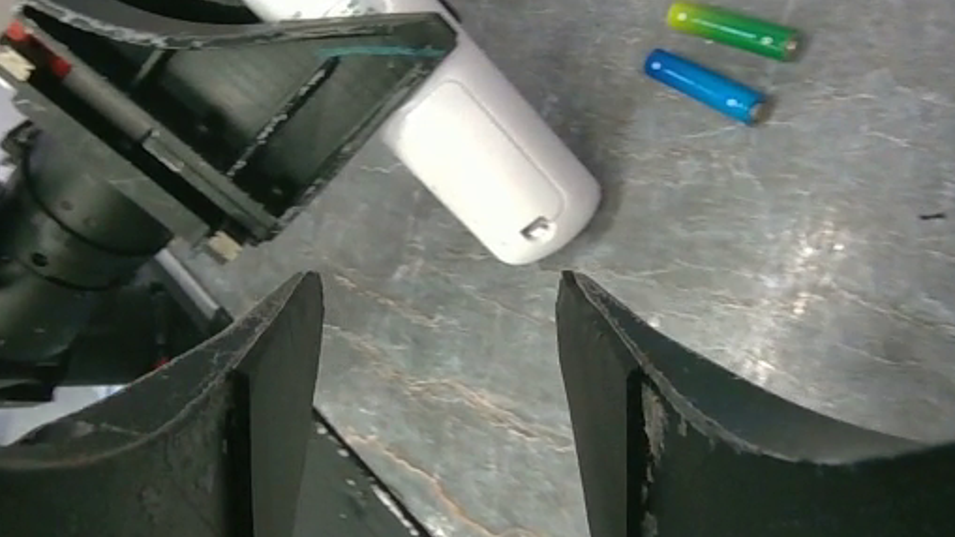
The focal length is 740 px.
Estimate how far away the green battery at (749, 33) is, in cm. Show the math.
Actual span ≈ 4.4 cm
Endpoints: (668, 10), (798, 48)
Span in the image = √((798 − 668)² + (48 − 10)²) = 135 px
Distance = focal length × actual span ÷ span in the image = 740 × 4.4 ÷ 135 = 24.1 cm
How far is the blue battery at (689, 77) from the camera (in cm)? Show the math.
Actual span ≈ 4.2 cm
Endpoints: (648, 56), (760, 113)
Span in the image = √((760 − 648)² + (113 − 56)²) = 126 px
Distance = focal length × actual span ÷ span in the image = 740 × 4.2 ÷ 126 = 24.7 cm
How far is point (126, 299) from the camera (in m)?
0.44
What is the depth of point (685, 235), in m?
0.24
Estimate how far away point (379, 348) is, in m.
0.34
